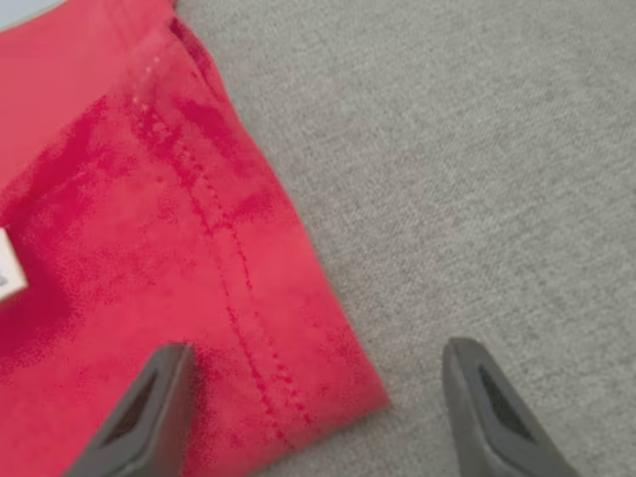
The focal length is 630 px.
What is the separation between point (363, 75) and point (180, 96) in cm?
4.6

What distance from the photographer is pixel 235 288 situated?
0.384 ft

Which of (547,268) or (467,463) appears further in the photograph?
(547,268)

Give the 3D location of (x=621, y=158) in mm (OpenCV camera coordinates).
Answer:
(57, -15, 118)

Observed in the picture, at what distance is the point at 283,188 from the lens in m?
0.136

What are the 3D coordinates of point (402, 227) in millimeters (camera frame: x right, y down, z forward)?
(16, -2, 119)

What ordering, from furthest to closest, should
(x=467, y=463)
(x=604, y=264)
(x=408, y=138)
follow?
(x=408, y=138) → (x=604, y=264) → (x=467, y=463)

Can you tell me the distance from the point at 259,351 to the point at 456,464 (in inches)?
1.50

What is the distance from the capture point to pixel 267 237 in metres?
0.123

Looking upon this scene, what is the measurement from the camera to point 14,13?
464mm

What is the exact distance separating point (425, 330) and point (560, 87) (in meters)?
0.068

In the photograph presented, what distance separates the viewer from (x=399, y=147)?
13.5 cm

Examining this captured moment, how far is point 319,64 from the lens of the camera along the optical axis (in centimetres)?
16.7

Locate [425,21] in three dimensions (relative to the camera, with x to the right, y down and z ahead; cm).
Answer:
(2.8, -5.7, 16.8)

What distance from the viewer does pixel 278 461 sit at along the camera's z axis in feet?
0.316

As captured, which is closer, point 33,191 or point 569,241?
point 569,241

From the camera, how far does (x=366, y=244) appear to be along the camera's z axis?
0.119 meters

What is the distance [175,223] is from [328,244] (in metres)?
0.035

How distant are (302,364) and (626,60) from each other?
98 millimetres

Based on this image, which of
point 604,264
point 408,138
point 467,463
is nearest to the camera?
point 467,463

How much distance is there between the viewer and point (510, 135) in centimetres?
13.0

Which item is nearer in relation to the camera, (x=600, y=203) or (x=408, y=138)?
(x=600, y=203)

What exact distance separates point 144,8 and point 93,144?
0.205 feet
